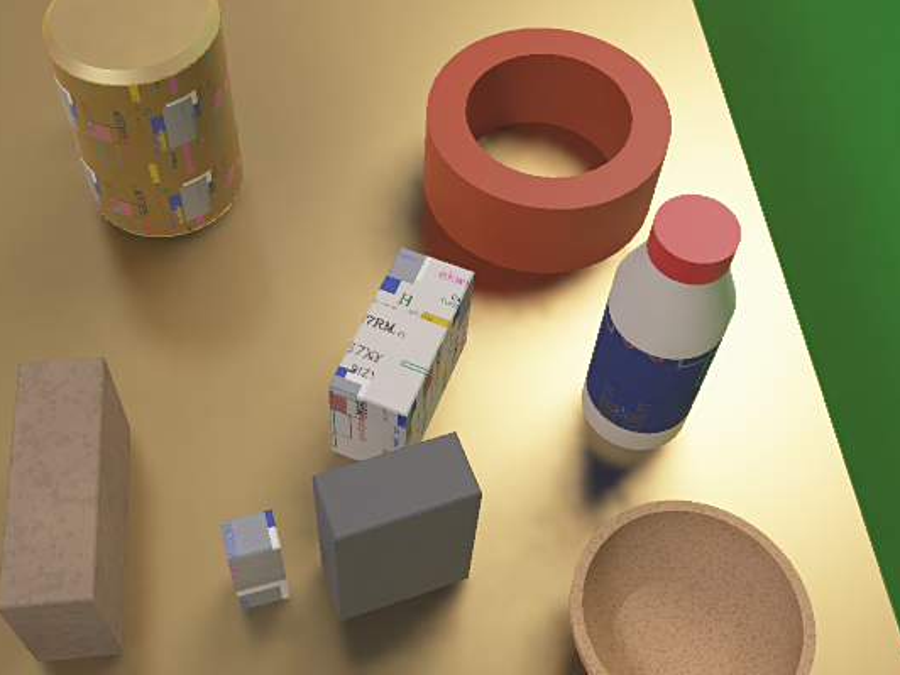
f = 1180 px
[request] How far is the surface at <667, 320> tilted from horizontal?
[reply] Roughly 69°.
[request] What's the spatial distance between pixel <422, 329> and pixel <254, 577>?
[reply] Roughly 11.4 cm.
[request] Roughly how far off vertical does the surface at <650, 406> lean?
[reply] Roughly 0°.
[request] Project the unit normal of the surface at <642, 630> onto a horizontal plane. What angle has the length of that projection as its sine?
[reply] Roughly 0°.
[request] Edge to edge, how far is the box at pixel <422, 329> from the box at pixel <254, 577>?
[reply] Roughly 5.2 cm.
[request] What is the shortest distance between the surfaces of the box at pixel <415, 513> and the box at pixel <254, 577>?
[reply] Roughly 1.5 cm.
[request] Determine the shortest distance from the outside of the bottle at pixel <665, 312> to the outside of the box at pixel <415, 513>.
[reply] Roughly 7.7 cm.
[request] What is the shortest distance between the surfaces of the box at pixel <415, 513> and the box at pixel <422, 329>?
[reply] Roughly 2.3 cm.
